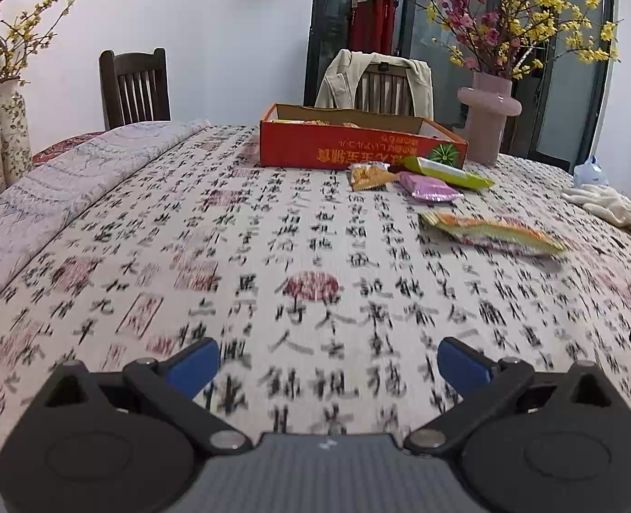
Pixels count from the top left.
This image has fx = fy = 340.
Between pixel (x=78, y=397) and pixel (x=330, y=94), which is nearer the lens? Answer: Pixel (x=78, y=397).
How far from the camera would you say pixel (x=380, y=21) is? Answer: Approximately 127.7 cm.
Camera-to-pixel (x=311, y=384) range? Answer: Approximately 18.4 cm.
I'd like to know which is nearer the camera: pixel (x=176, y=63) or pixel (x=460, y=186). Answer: Pixel (x=460, y=186).
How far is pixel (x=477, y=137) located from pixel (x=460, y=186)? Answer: Approximately 24.1 cm.
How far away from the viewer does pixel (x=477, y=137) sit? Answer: Approximately 65.0 cm.
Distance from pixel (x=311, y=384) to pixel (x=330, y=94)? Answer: Approximately 132.2 cm.
